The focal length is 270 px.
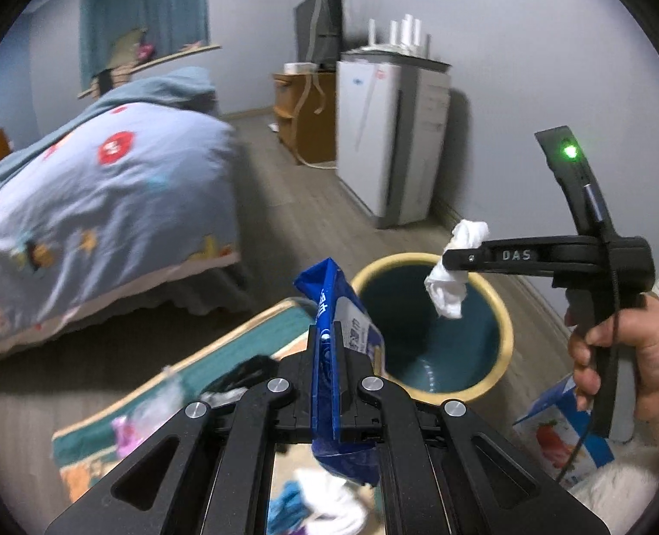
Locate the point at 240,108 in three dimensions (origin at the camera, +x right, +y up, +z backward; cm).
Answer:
(-95.7, 171.3, -237.7)

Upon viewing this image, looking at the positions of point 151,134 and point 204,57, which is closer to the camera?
point 151,134

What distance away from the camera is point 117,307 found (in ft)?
1.461

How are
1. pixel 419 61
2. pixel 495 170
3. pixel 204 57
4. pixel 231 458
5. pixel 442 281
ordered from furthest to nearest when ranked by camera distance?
pixel 204 57
pixel 495 170
pixel 419 61
pixel 442 281
pixel 231 458

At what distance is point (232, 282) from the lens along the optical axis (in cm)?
55.1

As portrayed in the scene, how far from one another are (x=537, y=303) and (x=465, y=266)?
0.672 meters

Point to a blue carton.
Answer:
[559, 440]

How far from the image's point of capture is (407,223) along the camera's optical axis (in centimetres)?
96.7

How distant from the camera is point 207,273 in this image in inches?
19.04

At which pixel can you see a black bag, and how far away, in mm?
(253, 371), 279 mm

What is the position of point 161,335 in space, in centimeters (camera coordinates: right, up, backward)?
(-45.5, -18.5, -60.2)

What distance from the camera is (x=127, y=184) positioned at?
0.986ft

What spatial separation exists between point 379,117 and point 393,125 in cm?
5.5

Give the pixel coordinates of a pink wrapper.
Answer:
[123,429]

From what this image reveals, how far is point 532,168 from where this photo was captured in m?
0.535

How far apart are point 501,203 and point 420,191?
0.985ft

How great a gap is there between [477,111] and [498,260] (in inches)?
30.68

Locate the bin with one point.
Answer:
(505, 328)

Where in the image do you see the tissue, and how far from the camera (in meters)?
(449,284), 0.231 meters

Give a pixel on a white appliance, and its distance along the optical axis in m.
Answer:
(386, 142), 0.719 m

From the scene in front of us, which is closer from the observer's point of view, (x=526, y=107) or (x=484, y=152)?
(x=526, y=107)

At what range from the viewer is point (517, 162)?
0.576m

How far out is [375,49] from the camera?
671mm
